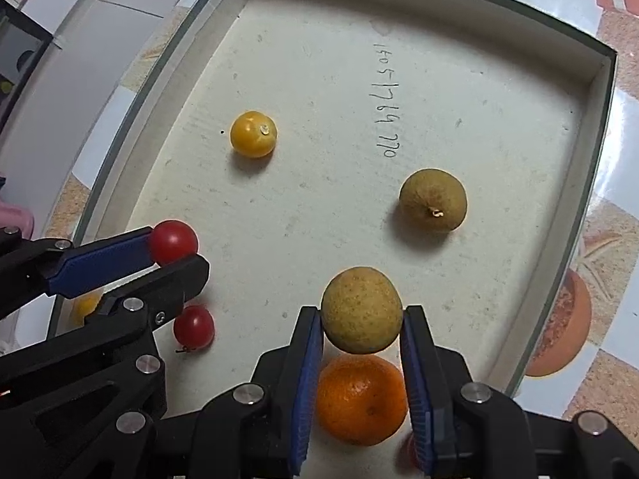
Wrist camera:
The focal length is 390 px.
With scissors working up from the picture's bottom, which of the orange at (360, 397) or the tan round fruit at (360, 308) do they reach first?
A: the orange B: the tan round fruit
A
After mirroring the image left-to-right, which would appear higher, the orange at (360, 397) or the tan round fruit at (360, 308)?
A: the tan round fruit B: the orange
A
